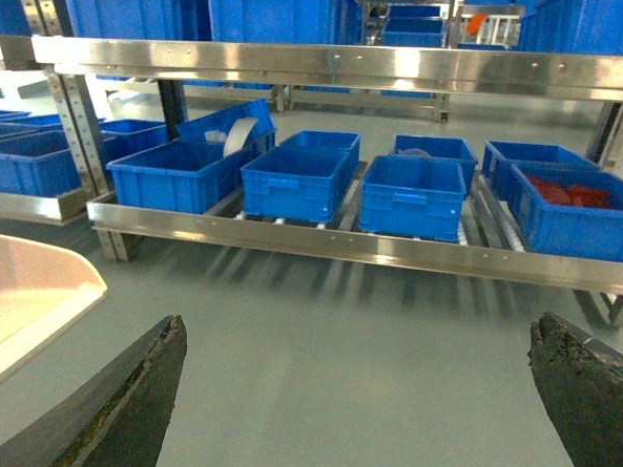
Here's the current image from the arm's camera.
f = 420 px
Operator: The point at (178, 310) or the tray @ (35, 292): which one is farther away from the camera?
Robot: the point at (178, 310)
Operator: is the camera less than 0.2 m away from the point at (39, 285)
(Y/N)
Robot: N
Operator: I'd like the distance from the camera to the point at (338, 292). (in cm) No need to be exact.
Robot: 167 cm
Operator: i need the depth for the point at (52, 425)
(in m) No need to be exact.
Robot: 0.07 m
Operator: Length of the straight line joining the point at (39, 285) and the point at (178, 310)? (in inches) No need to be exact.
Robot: 52 in
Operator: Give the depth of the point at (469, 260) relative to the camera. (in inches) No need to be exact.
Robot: 51 in
